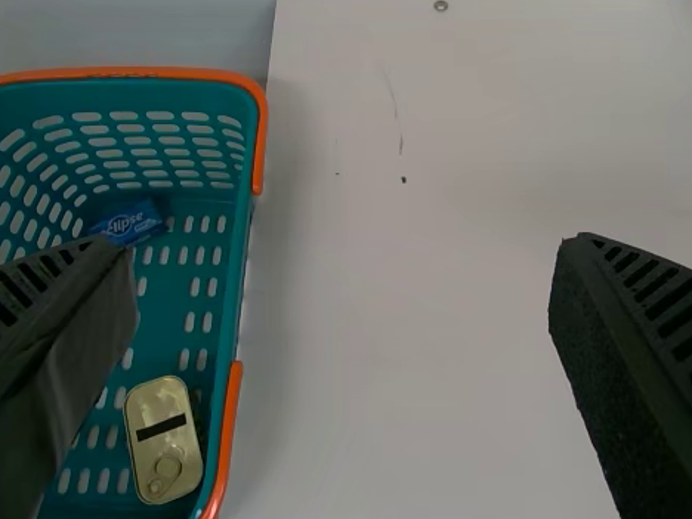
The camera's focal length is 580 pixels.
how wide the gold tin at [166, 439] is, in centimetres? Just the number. 5.7
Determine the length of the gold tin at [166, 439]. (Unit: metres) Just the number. 0.099
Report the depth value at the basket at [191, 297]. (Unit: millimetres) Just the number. 594
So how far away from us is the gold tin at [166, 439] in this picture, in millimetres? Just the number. 486
